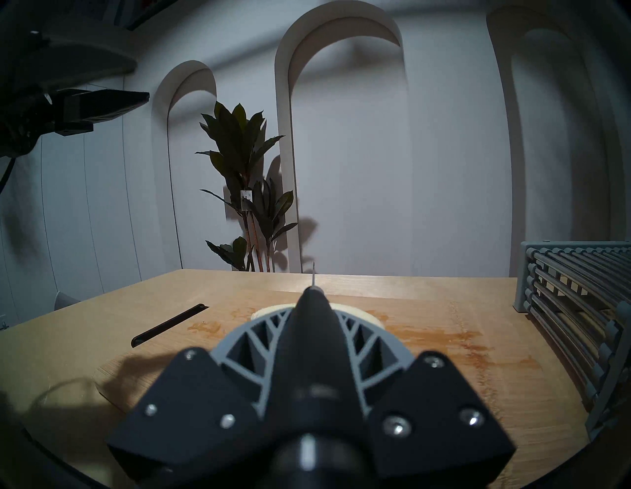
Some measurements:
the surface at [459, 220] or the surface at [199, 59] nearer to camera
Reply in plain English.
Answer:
That's the surface at [459, 220].
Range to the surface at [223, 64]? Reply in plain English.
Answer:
157.1cm, roughly.
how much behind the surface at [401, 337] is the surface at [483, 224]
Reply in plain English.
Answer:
The gap is 95.1cm.
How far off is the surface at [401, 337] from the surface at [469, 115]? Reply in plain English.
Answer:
My estimate is 137.6cm.
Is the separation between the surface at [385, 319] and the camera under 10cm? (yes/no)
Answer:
no
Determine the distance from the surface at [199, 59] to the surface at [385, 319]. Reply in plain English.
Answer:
That's roughly 227.9cm.
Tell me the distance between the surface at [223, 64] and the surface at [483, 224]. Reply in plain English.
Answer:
About 200.2cm apart.
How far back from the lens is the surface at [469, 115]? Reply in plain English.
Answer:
The camera is 110.9cm from the surface at [469, 115].
